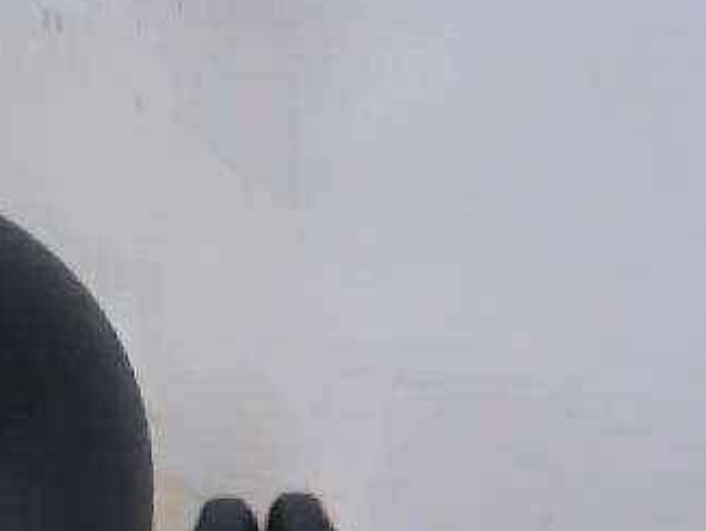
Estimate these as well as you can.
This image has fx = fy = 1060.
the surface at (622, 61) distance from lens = 54 centimetres.
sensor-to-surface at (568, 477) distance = 66 centimetres.
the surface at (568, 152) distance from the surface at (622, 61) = 6 centimetres.
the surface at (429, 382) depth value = 67 centimetres.
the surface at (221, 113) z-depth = 64 centimetres.
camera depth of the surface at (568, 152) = 57 centimetres.
